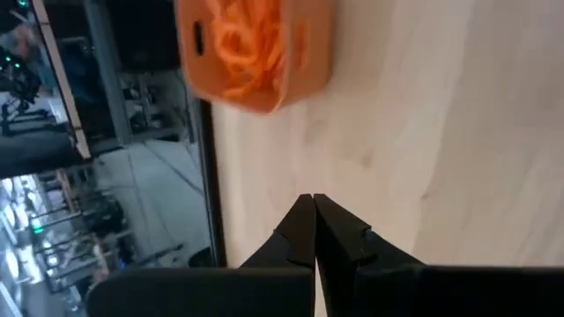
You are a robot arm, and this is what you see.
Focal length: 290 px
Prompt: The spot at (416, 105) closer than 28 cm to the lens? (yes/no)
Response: yes

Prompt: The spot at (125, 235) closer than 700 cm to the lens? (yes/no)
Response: yes

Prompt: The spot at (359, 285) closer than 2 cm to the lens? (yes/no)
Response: no

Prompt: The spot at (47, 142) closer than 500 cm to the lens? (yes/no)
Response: yes

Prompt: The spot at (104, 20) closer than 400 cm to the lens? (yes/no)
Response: yes

